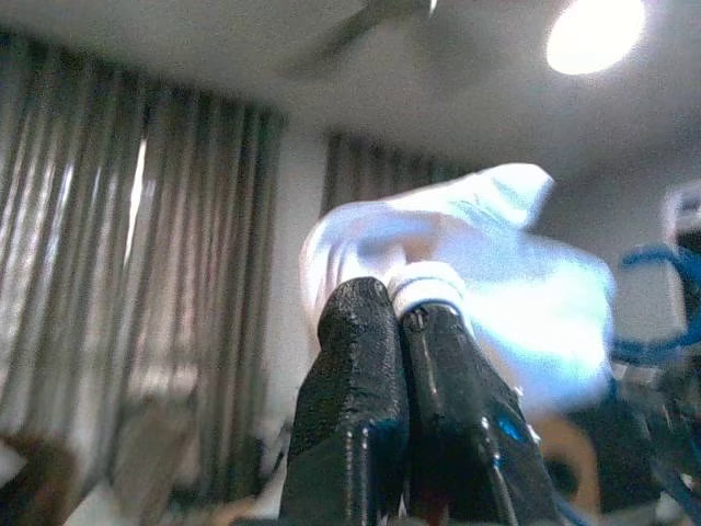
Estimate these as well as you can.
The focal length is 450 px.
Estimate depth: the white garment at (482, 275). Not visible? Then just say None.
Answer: 132 millimeters
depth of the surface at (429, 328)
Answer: 76 millimeters
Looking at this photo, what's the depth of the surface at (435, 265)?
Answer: 100 millimeters
